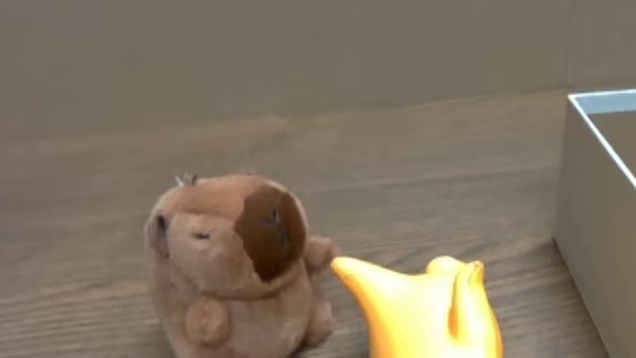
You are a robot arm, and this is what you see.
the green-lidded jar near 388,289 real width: no green-lidded jar in view
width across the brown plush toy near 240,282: 0.09m
